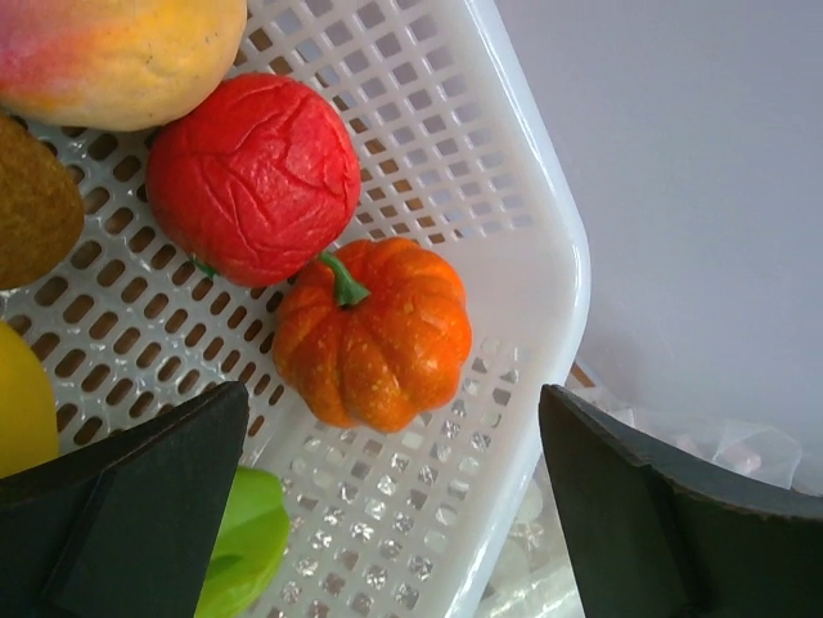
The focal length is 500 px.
<question>Do we move right or left to line up with the yellow toy lemon located at <30, 444>?
A. left
B. right</question>
<answer>A</answer>
<question>If the gripper moves 40 mm in the direction it points, is it still short of the brown toy kiwi, or not?
A. No
B. Yes</question>
<answer>A</answer>
<question>In gripper-forward terms, how far away is the ribbed orange toy pumpkin from the tips?
A. 266 mm
B. 34 mm
C. 134 mm
D. 68 mm</question>
<answer>B</answer>
<question>Could you estimate how far the white perforated plastic basket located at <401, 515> is from the camera?
A. 108 mm
B. 199 mm</question>
<answer>B</answer>
<question>How much do the fingers need to go left or right to get in line with the white perforated plastic basket?</question>
<answer>right 1 mm</answer>
<question>aim check on the ribbed orange toy pumpkin, tolerance 30 mm
A. Yes
B. No</question>
<answer>A</answer>
<question>Camera distance of the yellow toy lemon located at <30, 444>?
A. 213 mm
B. 64 mm
C. 117 mm
D. 390 mm</question>
<answer>C</answer>
